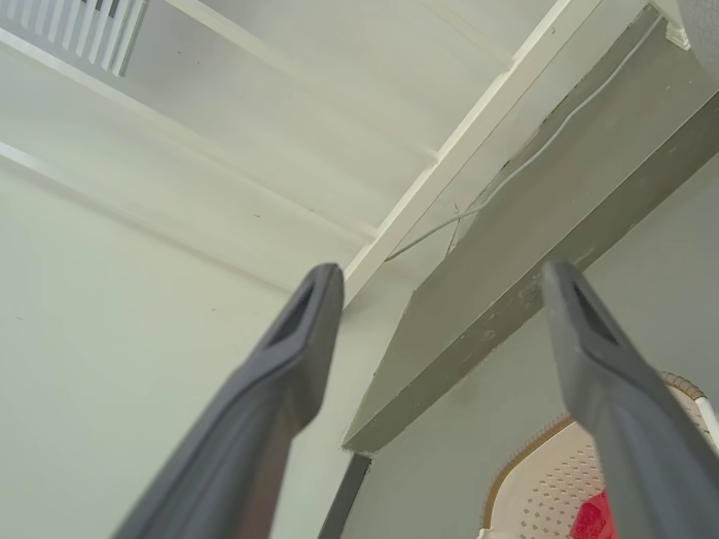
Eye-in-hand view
- Find the basket and give the pixel.
- (x=539, y=506)
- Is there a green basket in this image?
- no
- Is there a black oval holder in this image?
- no
- Distance of the spot at (x=400, y=256) from the lens in centimetres?
- 111.4cm
